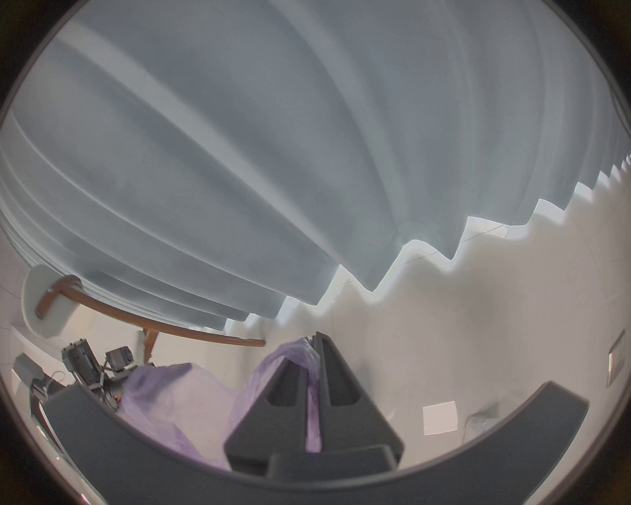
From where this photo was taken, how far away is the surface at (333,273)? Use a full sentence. Along the camera's viewing axis, the surface at (333,273) is 50.7 centimeters out.
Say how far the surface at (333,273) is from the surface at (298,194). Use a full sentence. The direct distance between the surface at (333,273) and the surface at (298,194) works out to 34.6 centimeters.
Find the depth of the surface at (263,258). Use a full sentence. The surface at (263,258) has a depth from the camera of 34.3 centimeters.
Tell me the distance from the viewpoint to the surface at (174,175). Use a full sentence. The surface at (174,175) sits 20.1 centimeters from the camera.
